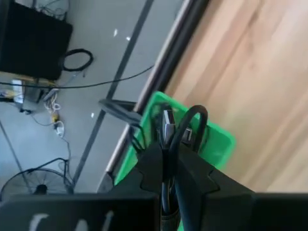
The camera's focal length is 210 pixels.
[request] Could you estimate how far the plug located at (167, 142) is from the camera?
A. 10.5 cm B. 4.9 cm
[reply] A
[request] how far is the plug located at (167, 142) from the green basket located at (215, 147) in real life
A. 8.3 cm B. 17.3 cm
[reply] B
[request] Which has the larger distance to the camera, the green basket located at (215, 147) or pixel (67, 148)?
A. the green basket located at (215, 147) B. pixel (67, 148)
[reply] B
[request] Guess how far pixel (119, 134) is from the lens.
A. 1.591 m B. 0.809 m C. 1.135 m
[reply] A
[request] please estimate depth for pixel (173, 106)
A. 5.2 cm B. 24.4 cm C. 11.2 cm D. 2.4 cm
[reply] B
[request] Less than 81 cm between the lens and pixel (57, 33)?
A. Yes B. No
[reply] B
